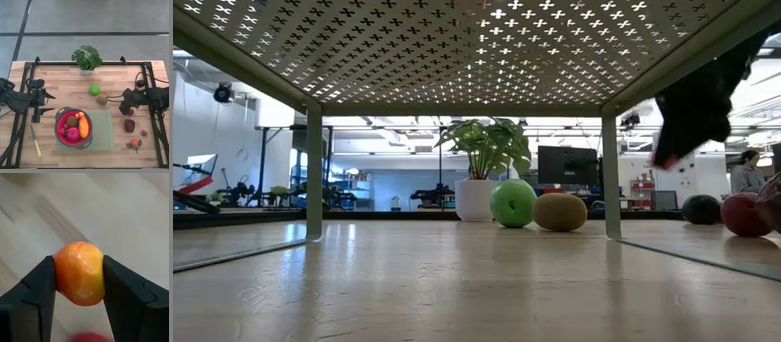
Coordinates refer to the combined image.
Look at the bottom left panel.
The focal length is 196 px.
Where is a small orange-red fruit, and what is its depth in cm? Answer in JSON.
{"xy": [79, 273], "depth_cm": 9.0}
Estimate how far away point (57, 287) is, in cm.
9.7
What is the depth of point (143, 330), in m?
0.063
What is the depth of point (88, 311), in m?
0.179
